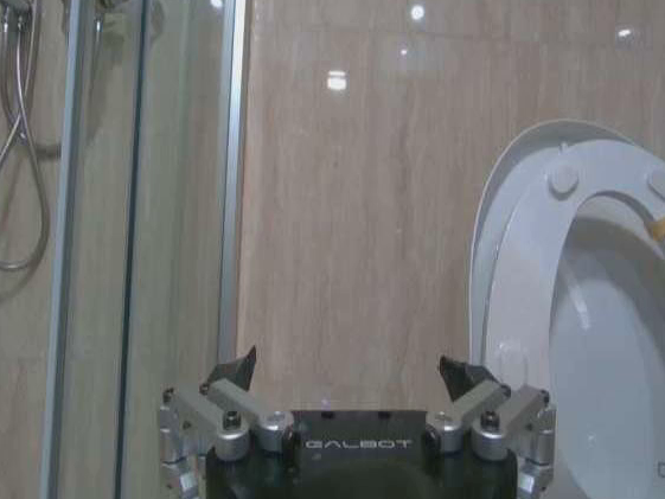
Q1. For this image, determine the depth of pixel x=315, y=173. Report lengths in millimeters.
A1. 851

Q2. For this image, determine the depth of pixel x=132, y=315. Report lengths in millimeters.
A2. 467

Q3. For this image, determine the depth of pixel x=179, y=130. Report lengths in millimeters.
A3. 608

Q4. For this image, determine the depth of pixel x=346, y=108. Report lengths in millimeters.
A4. 863

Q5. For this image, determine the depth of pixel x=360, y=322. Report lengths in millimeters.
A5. 823

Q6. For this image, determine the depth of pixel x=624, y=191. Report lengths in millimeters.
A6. 514

